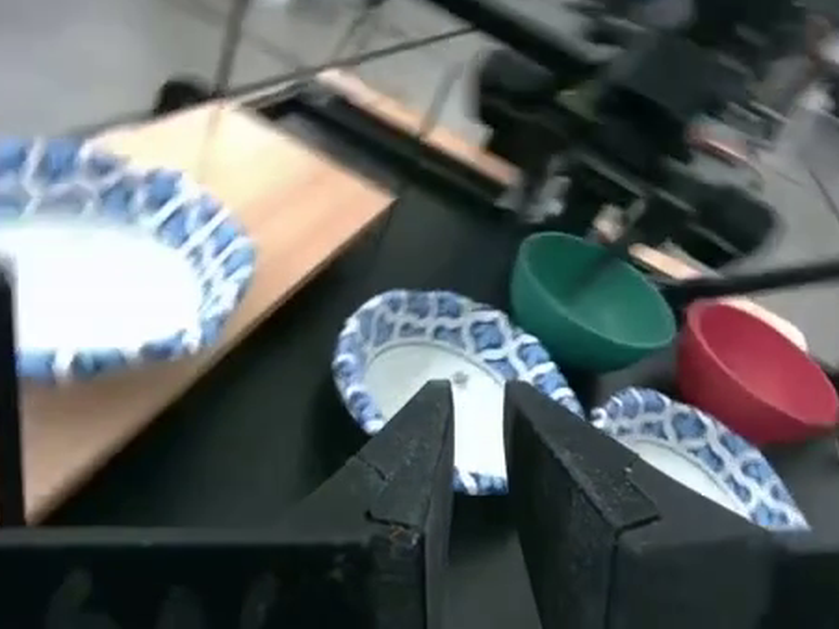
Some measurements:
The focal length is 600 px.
Ignoring sideways offset, the bowl near x=60, y=266 is ahead of the fingertips along the approach axis by 24 cm.
Compared with the jaws, the bowl near x=60, y=266 is off to the left.
